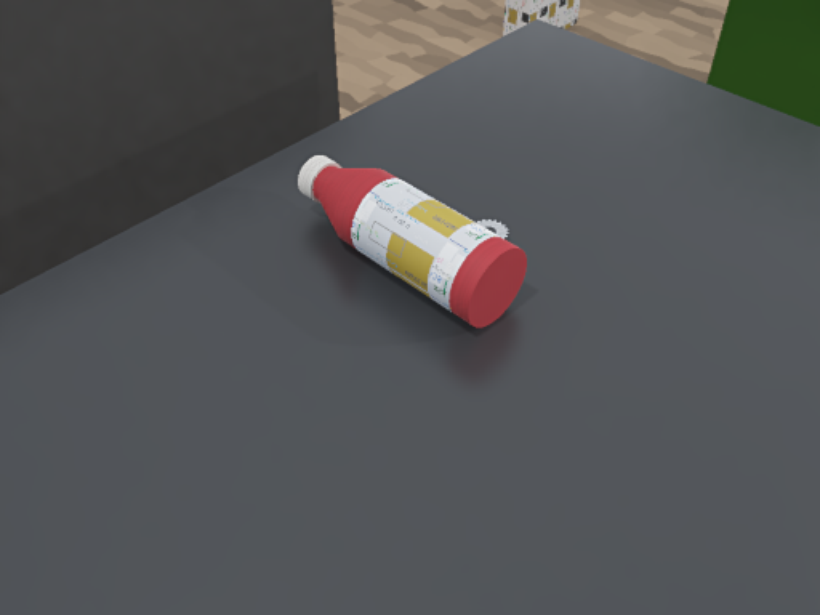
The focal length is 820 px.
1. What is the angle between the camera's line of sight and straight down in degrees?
Approx. 46 deg.
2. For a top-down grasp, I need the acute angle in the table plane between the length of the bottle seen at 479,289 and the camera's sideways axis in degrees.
Approx. 44 deg.
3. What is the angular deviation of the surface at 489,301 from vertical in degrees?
Approx. 0 deg.
